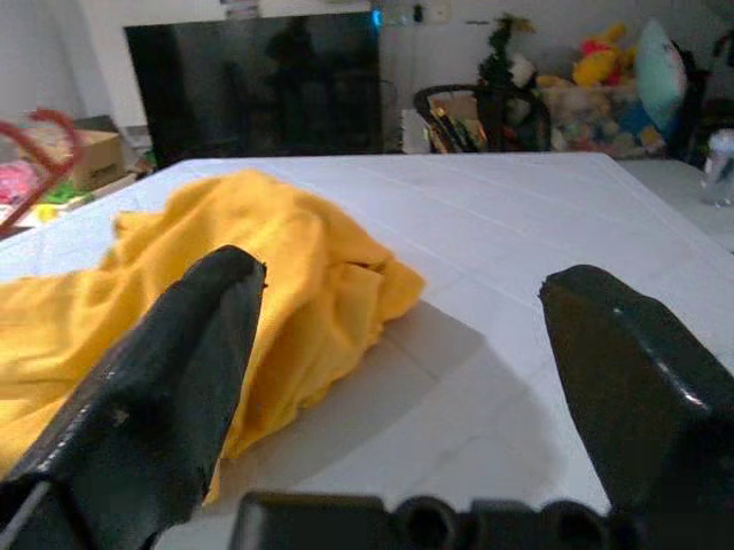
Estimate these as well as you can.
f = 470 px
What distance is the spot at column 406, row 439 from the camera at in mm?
About 228 millimetres
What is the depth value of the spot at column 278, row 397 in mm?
About 210 millimetres
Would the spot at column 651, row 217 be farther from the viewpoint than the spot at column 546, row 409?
Yep
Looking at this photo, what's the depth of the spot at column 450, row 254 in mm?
About 419 millimetres
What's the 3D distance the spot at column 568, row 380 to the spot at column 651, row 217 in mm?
About 469 millimetres
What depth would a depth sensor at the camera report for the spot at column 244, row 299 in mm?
About 89 millimetres
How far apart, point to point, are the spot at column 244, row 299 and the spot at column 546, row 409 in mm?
About 204 millimetres
